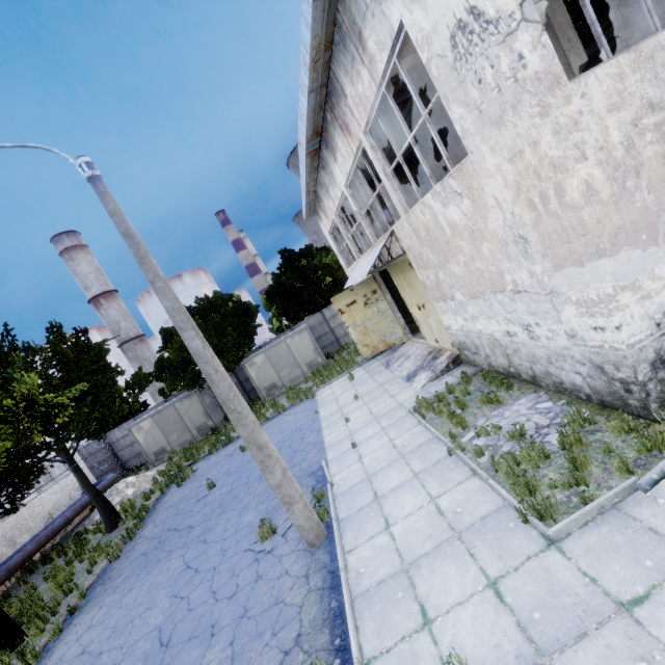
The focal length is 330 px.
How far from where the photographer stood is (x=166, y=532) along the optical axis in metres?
11.8

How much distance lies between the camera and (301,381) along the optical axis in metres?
24.2

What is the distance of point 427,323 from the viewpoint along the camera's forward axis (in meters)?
13.1

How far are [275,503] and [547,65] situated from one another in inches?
431

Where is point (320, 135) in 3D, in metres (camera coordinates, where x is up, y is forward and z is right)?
(7.82, 13.21, -0.47)

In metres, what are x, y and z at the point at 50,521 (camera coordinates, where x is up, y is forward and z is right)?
(-10.82, 19.08, -16.19)

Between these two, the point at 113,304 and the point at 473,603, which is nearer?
the point at 473,603

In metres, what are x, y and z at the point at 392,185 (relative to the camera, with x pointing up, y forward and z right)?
(4.31, 9.74, 1.75)

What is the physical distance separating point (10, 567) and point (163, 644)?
13424 mm

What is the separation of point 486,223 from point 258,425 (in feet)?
20.3

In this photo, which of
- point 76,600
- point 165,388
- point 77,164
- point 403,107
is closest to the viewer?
point 77,164

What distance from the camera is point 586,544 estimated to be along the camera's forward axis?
14.1 feet

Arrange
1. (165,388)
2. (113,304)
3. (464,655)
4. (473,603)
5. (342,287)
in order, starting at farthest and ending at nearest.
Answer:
(113,304), (165,388), (342,287), (473,603), (464,655)

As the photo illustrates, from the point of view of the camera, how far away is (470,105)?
5465 millimetres

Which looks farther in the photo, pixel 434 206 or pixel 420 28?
pixel 434 206

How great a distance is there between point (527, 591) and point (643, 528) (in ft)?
5.39

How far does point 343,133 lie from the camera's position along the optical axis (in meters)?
10.8

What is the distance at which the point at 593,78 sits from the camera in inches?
193

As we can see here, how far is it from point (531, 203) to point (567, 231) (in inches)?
29.2

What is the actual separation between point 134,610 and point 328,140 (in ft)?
50.9

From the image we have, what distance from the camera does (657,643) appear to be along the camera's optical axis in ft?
10.4

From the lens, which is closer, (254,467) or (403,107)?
(254,467)

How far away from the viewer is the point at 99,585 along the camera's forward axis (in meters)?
10.8
